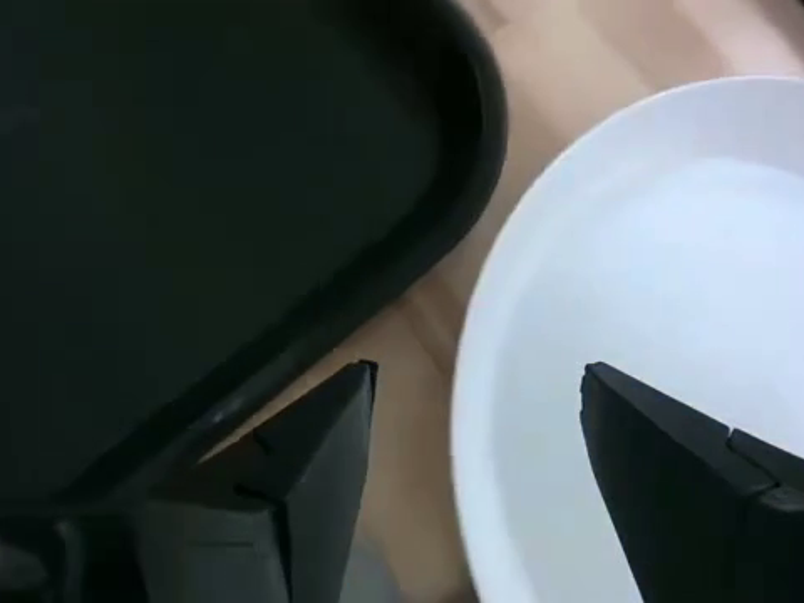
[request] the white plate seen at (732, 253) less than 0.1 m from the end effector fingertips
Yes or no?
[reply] No
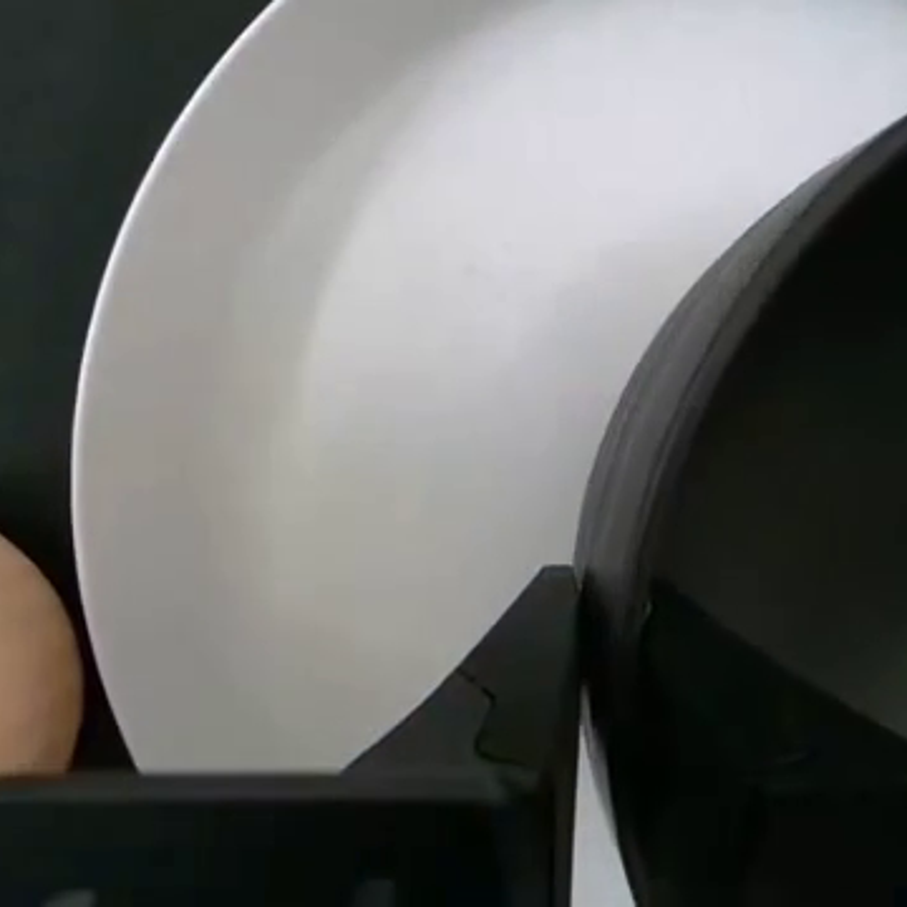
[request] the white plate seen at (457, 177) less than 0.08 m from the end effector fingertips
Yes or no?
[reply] No
